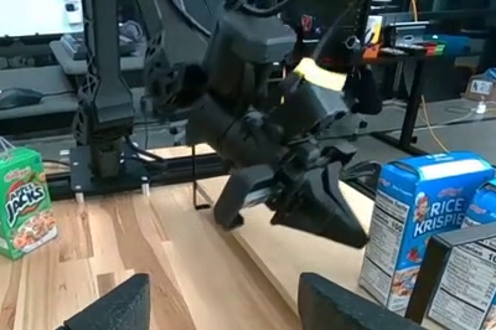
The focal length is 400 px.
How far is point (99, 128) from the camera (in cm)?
60.3
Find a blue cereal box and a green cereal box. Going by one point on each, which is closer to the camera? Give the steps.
Blue cereal box: at (429, 184), depth ≈ 29.4 cm
Green cereal box: at (8, 175), depth ≈ 45.3 cm
Compare the depths: 29.4 < 45.3
Closer: blue cereal box
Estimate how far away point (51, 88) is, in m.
1.053
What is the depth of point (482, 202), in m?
0.281
